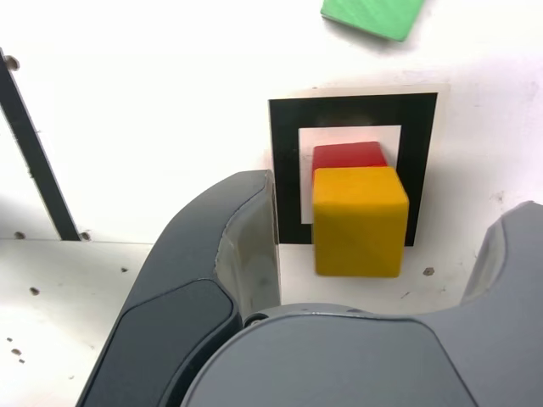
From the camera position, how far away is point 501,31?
6.65 inches

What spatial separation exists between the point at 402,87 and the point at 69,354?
0.42m

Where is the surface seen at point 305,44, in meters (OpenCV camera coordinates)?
(0.021, -0.089, 0.185)

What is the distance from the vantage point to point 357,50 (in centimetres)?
18.3

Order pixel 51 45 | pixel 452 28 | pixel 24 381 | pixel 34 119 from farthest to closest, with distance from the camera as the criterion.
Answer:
pixel 24 381, pixel 34 119, pixel 51 45, pixel 452 28

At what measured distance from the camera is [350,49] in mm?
183

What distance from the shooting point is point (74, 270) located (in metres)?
0.30

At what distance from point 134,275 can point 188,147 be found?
136mm

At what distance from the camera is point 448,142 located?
199mm

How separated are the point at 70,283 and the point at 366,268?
11.02 inches

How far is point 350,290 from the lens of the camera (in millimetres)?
263

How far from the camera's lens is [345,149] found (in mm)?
200

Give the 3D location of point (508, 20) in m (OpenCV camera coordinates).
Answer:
(0.121, -0.093, 0.166)

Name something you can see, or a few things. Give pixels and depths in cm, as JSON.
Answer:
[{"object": "yellow cube", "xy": [358, 220], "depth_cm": 14.6}, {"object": "green cube", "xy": [372, 14], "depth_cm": 14.0}]

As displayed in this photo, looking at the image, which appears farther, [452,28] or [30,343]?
[30,343]

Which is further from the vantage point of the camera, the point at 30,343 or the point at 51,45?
the point at 30,343

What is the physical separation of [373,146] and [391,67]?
4.5cm

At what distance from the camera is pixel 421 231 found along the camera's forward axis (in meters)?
0.23
